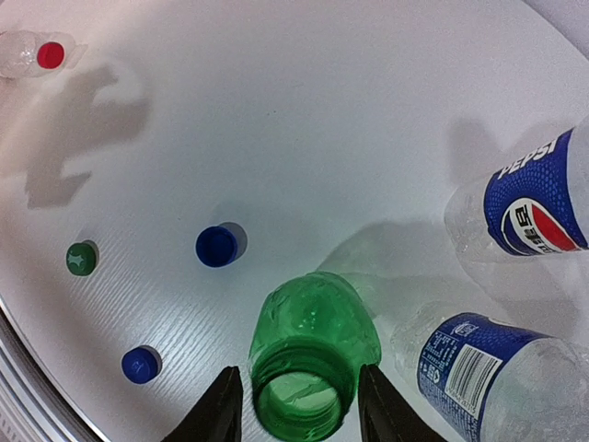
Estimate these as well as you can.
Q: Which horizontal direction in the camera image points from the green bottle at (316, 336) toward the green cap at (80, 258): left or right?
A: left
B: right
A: A
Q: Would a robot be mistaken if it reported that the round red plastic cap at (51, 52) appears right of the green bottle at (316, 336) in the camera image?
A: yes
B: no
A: A
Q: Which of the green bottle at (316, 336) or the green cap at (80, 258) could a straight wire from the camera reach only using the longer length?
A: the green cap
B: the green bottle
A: A
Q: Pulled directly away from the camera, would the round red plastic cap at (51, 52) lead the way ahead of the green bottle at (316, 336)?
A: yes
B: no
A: A
